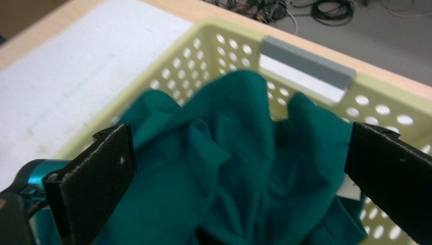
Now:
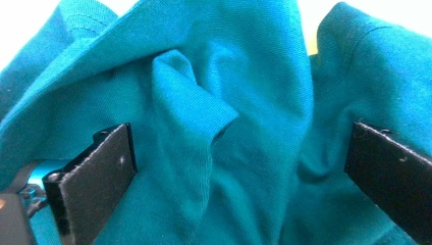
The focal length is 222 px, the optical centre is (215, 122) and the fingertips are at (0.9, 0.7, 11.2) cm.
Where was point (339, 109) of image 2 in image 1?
[296, 154]
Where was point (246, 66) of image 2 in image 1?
[238, 128]
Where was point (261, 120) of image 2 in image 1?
[245, 160]
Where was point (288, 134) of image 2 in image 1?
[260, 169]
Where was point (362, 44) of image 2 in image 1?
[304, 119]
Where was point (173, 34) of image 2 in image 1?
[200, 110]
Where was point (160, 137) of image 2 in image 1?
[191, 166]
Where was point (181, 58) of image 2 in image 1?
[203, 123]
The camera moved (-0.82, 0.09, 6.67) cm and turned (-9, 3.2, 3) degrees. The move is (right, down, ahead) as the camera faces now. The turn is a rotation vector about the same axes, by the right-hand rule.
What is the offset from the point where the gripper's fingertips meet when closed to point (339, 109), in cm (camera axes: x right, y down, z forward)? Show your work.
Match in image 1: (296, 154)
Lens distortion: small
Without the rotation = (296, 154) rotated by (9, -3.2, -3) degrees = (282, 115)
Disparity in x = 282 − 339 = -57 px
Pixels from centre = 282 − 215 = 67 px
Depth = (focal length × move right − pixels from centre × move ahead) / disparity = (222 × (-0.82) − 67 × 6.67) / (-57) = (-182.04 − 446.89) / (-57) = -628.93 / (-57) = 11.0 cm
Right of the camera = (x − centre x) × depth / focal length = (339 − 215) × 11.0 / 222 = 6.1 cm
Down from the camera = (y − centre y) × depth / focal length = (109 − 122) × 11.0 / 222 = -0.6 cm
From the fingertips = (right, down, depth) − fingertips = (6.1, -0.6, 11.0) − (0.9, 0.7, 11.2) = (5.2, -1.3, -0.2) cm
Is that point where the fingertips would close? no
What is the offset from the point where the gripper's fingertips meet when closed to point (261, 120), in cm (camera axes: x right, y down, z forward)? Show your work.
Match in image 1: (245, 160)
Lens distortion: small
Without the rotation = (245, 160) rotated by (9, -3.2, -3) degrees = (233, 123)
Disparity in x = 233 − 261 = -28 px
Pixels from centre = 233 − 215 = 18 px
Depth = (focal length × move right − pixels from centre × move ahead) / disparity = (222 × (-0.82) − 18 × 6.67) / (-28) = (-182.04 − 120.06) / (-28) = -302.1 / (-28) = 10.8 cm
Right of the camera = (x − centre x) × depth / focal length = (261 − 215) × 10.8 / 222 = 2.2 cm
Down from the camera = (y − centre y) × depth / focal length = (120 − 122) × 10.8 / 222 = -0.1 cm
From the fingertips = (right, down, depth) − fingertips = (2.2, -0.1, 10.8) − (0.9, 0.7, 11.2) = (1.3, -0.8, -0.4) cm
Is that point where the fingertips would close? yes
